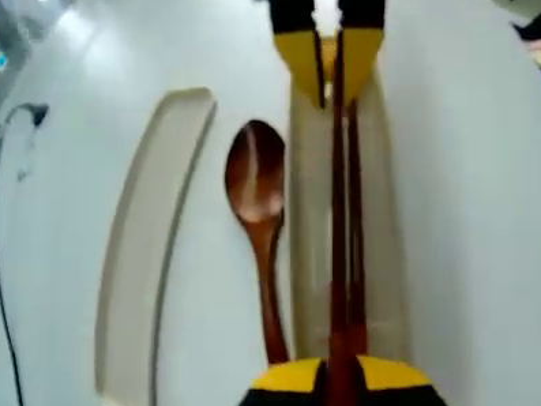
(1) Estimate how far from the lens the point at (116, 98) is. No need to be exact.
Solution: 25 centimetres
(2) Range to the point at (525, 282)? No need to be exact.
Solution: 10 centimetres
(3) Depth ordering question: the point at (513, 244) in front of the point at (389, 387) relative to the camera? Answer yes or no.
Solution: no
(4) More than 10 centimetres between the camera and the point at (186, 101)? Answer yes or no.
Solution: yes
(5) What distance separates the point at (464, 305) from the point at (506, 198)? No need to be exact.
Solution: 7 centimetres
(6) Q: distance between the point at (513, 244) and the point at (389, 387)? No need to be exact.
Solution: 11 centimetres
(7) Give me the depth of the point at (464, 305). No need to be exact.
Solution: 11 centimetres
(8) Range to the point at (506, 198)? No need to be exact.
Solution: 12 centimetres
